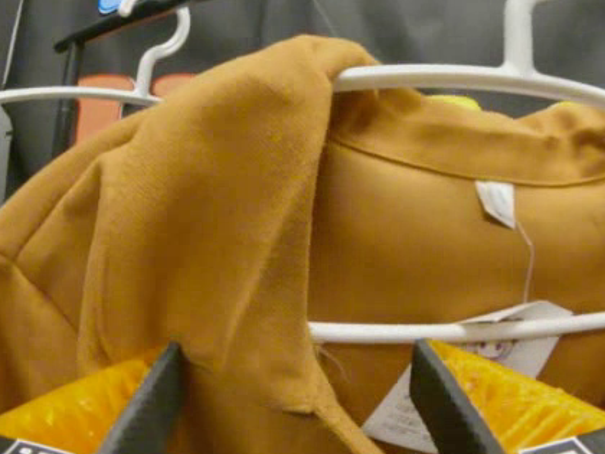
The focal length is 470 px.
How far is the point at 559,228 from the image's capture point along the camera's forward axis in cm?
14.5

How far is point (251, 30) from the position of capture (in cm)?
70.2

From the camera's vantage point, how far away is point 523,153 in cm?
14.9

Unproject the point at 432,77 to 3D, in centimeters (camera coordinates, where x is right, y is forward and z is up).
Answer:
(3.9, 12.8, 5.0)

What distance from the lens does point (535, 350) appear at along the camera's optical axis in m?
0.152

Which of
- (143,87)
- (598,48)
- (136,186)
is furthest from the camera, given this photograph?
(598,48)

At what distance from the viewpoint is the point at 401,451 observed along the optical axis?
14.7 cm

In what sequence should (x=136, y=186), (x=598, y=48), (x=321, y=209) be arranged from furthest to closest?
(x=598, y=48) → (x=321, y=209) → (x=136, y=186)

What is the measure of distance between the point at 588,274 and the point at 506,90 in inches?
3.23

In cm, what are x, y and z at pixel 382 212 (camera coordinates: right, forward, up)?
(2.4, 14.1, 0.5)

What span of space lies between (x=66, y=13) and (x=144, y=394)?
938mm

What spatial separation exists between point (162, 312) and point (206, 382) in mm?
26

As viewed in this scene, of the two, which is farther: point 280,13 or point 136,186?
point 280,13

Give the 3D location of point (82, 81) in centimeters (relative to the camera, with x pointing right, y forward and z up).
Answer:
(-41.5, 76.3, 29.1)

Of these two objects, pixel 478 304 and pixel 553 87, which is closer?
pixel 553 87

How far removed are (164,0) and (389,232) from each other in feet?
0.745

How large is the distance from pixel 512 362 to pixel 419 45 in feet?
2.026

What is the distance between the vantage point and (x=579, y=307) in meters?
0.149

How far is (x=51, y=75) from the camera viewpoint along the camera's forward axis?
0.772m

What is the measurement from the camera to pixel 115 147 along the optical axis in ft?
0.408

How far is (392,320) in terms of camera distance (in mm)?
149

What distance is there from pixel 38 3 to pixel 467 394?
1.042 m

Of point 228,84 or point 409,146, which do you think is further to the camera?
point 409,146
